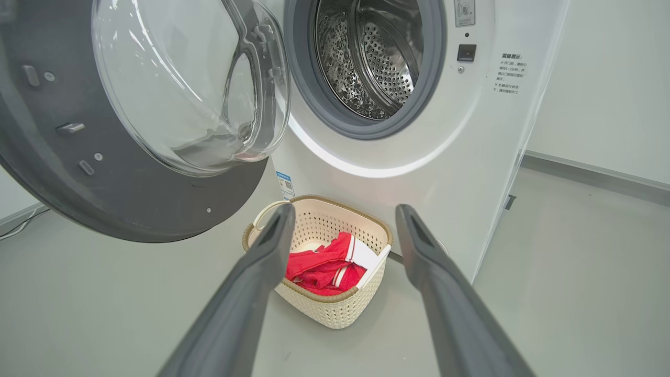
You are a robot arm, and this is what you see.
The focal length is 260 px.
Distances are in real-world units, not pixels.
distance from the spot at pixel (303, 352) to the spot at pixel (288, 326)?
0.064 metres

Is the spot at pixel (288, 326) nearer the camera than the spot at pixel (145, 160), or is it the reverse?
The spot at pixel (145, 160)

Is the gap between the camera and the spot at pixel (300, 22) smaller than 1 metre?
Yes

How much more depth does the spot at pixel (131, 332) have than the spot at pixel (173, 125)?
0.243 metres

the depth at the spot at pixel (303, 352)?
0.487 metres

What's the spatial distance between the spot at pixel (173, 125) and the spot at pixel (131, 332)?
0.499 metres

depth of the spot at pixel (584, 234)
0.646 metres

